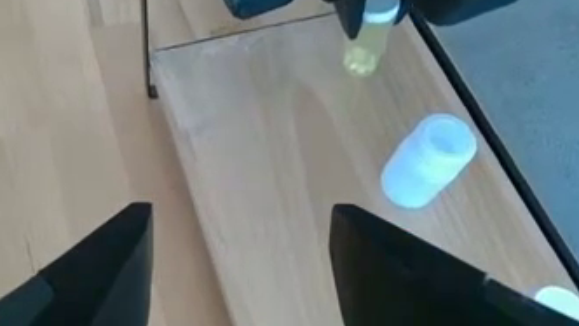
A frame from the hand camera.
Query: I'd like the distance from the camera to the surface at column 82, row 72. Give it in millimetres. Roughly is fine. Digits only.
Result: 418
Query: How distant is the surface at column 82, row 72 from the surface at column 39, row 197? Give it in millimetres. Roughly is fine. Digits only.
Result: 110
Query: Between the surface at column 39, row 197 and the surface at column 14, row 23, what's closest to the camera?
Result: surface at column 39, row 197
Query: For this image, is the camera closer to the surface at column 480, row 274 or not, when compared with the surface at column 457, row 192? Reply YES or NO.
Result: YES.
